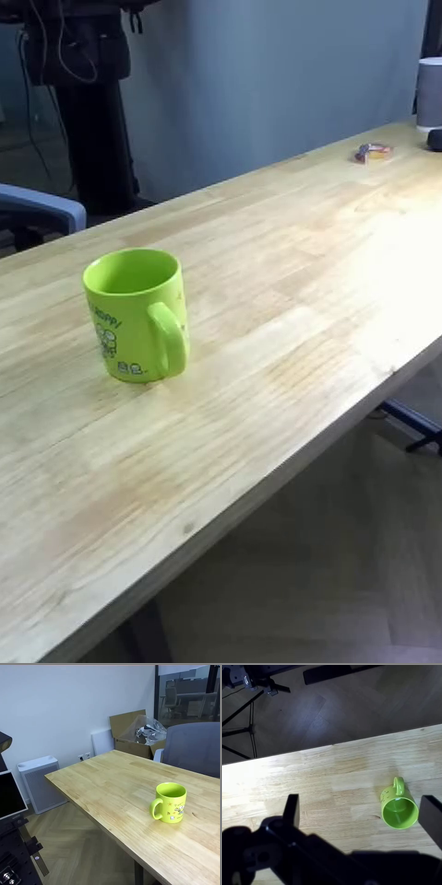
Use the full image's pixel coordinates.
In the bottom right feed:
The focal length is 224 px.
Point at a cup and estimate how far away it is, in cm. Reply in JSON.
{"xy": [398, 812], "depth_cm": 62.1}
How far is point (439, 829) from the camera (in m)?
0.135
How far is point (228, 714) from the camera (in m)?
1.466
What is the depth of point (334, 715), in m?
1.321
